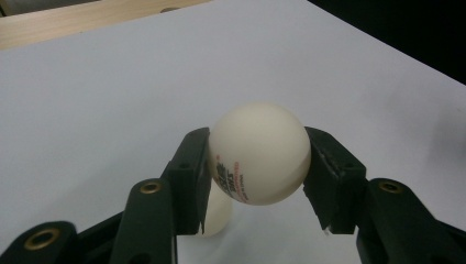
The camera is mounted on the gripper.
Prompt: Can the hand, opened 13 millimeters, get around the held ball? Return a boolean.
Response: false

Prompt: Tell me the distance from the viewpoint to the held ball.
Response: ~65 millimeters

